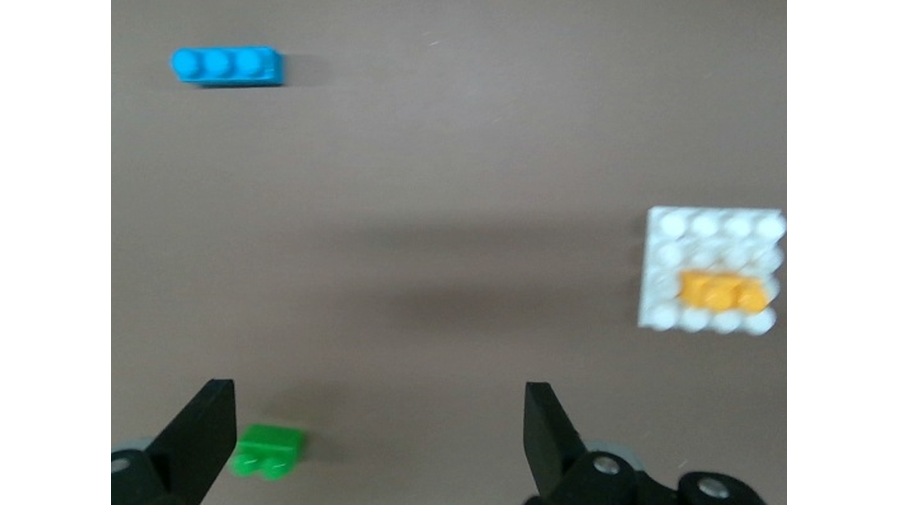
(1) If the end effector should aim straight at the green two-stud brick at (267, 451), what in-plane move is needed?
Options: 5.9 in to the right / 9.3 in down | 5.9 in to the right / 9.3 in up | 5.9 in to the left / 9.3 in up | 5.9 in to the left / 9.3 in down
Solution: 5.9 in to the left / 9.3 in down
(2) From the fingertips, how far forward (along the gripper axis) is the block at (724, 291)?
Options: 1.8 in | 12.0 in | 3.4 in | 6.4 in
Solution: 12.0 in
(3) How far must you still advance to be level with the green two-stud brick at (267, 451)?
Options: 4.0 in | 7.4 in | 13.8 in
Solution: 13.8 in
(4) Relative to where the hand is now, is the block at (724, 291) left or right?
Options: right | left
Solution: right
